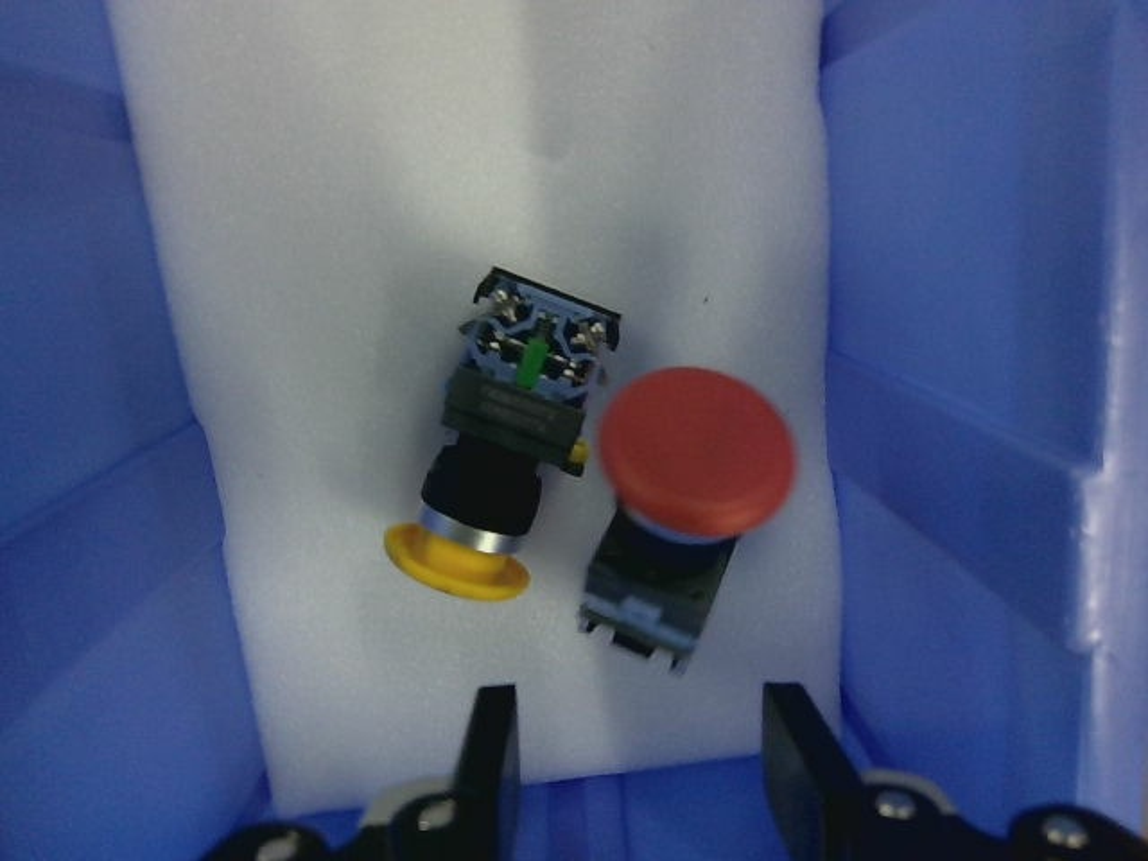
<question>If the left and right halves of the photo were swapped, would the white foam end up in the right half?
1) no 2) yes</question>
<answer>2</answer>
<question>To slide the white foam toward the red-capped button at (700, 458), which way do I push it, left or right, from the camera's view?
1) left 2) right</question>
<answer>2</answer>
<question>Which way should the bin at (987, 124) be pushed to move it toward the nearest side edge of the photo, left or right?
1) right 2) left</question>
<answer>1</answer>
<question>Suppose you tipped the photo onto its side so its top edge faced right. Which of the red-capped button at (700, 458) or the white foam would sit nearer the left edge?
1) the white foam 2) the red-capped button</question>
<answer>2</answer>
